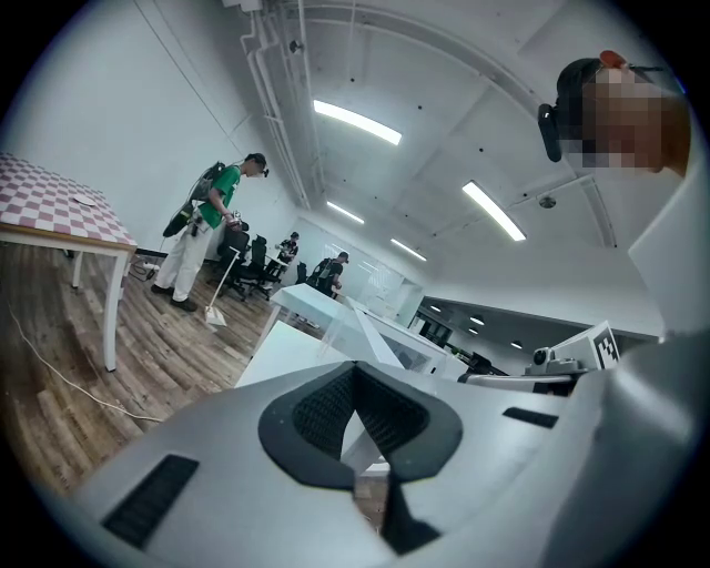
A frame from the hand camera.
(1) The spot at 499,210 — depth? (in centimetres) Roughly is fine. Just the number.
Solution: 163
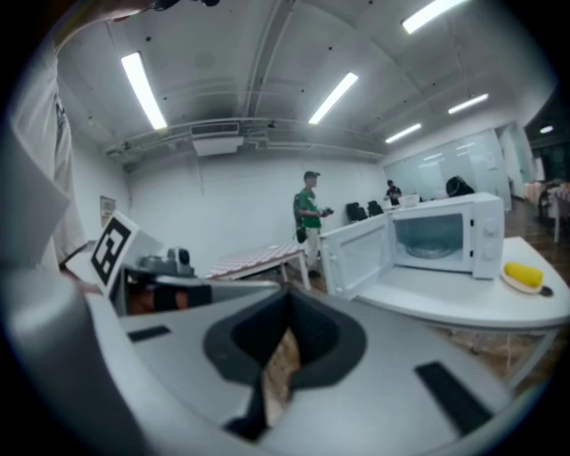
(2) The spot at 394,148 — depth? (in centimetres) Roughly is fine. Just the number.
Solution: 412
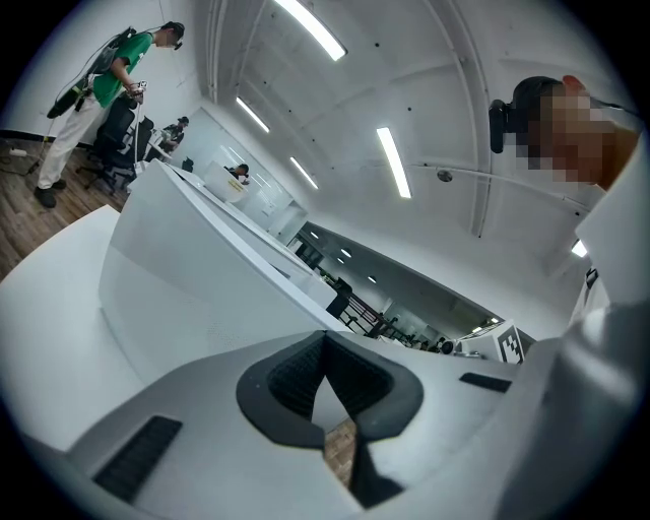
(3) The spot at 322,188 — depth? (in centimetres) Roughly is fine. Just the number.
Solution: 532
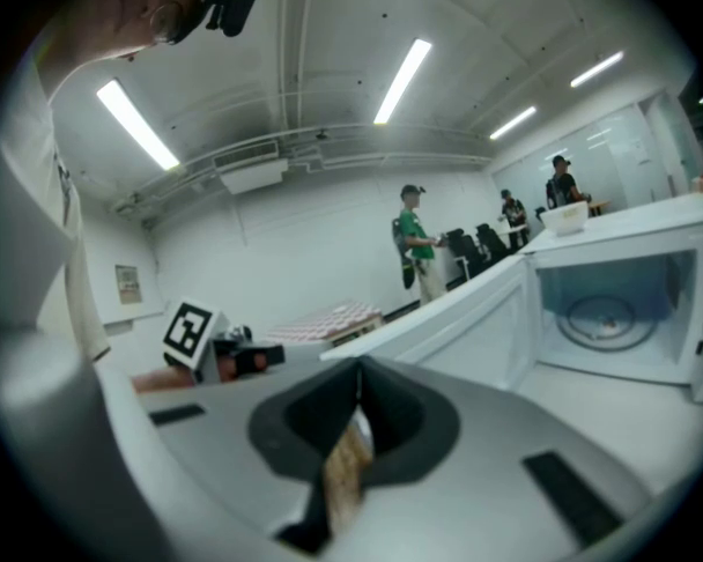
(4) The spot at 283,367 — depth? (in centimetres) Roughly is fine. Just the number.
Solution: 16
